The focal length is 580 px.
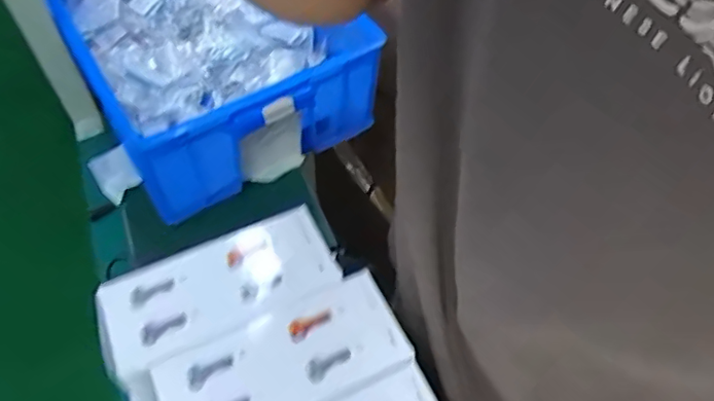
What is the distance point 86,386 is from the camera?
1.421m

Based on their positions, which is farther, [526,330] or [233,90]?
[233,90]

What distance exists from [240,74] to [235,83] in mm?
18

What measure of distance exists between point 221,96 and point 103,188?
8.62 inches

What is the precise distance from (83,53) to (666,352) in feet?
2.862

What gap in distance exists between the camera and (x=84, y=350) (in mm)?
1387

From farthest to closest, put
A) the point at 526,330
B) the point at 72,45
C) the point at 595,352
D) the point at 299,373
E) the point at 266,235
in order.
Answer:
the point at 72,45 → the point at 266,235 → the point at 299,373 → the point at 526,330 → the point at 595,352

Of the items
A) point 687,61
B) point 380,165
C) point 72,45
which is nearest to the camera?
point 687,61

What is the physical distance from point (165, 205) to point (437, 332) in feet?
1.501

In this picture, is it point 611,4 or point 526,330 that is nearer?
point 611,4

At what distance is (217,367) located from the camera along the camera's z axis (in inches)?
15.28

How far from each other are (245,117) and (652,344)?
53.5cm

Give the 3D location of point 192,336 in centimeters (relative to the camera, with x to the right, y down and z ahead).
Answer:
(-11.2, 9.2, 40.1)

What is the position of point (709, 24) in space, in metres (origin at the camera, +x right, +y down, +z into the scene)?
(0.115, -0.058, 0.189)

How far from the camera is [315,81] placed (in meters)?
0.730

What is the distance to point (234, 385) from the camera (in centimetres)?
38.3

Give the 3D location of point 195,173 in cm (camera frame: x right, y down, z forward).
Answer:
(-20.3, -3.5, 73.0)

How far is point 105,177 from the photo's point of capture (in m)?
0.809

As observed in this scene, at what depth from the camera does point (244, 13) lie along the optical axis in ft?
3.021

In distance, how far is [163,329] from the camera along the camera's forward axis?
404mm

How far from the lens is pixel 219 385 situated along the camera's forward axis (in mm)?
383
